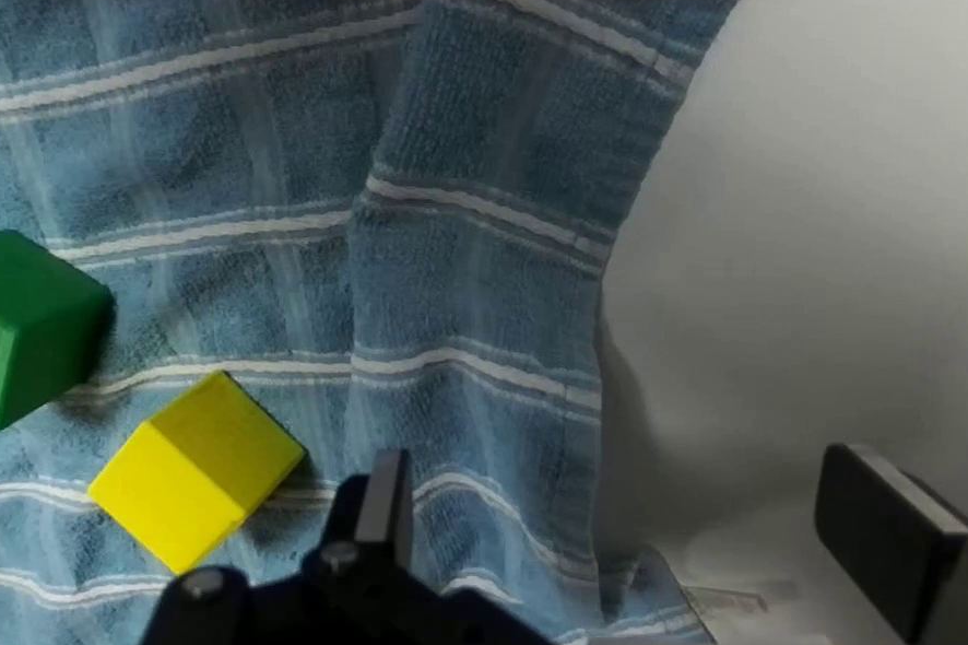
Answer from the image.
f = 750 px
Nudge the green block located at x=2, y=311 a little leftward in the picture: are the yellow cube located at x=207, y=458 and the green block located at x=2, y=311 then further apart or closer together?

further apart

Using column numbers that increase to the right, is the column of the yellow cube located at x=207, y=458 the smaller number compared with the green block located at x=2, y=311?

no

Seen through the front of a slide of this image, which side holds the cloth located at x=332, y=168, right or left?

left

